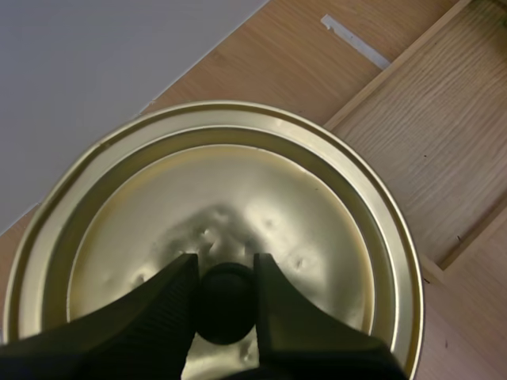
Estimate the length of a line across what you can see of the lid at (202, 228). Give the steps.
True span ≈ 16.2 cm
Edge pixels: (36, 213), (413, 247)
Span in pixels = √((413 - 36)² + (247 - 213)²) = 379 px
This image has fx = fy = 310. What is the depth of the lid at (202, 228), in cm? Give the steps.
Distance = focal length · true span / span in pixels = 310 · 16.2 / 379 = 13.3 cm
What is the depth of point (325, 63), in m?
0.382
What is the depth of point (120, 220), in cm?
14.2
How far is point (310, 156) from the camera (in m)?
0.143
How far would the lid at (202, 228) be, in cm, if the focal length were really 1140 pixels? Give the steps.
Distance = focal length · true span / span in pixels = 1140 · 16.2 / 379 = 48.7 cm
